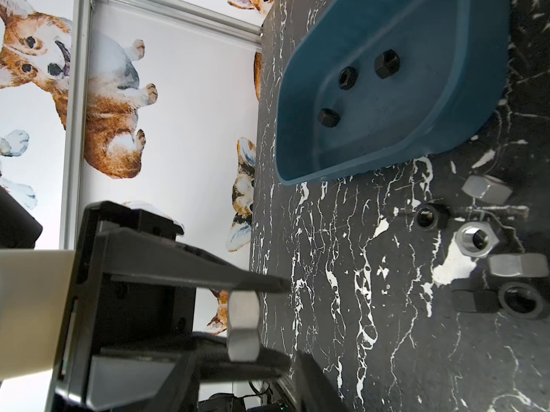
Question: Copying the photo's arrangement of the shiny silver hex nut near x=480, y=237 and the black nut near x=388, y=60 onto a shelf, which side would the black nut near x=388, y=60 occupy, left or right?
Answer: left

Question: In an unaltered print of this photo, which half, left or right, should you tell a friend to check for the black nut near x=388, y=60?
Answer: right

